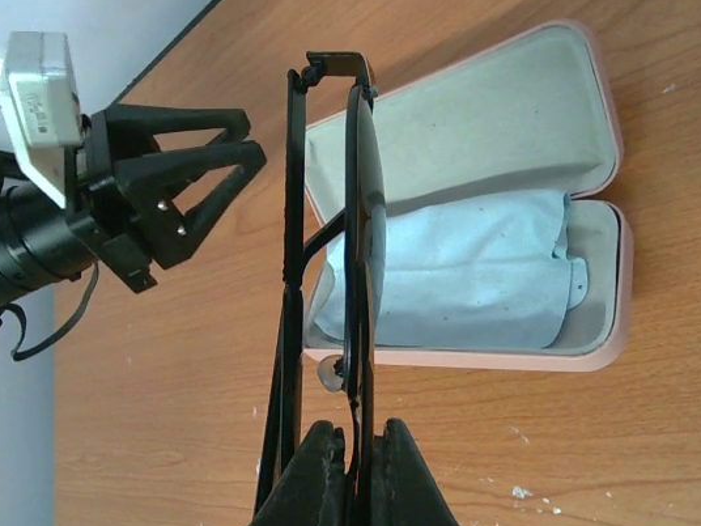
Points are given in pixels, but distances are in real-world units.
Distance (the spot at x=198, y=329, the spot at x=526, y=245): 29.4 centimeters
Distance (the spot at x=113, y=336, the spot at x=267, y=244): 27.0 centimeters
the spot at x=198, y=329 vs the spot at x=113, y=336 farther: the spot at x=113, y=336
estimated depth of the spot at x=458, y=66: 22.5 centimeters
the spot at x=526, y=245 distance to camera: 21.8 centimeters
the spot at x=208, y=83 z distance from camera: 44.2 centimeters
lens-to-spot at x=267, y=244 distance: 36.9 centimeters
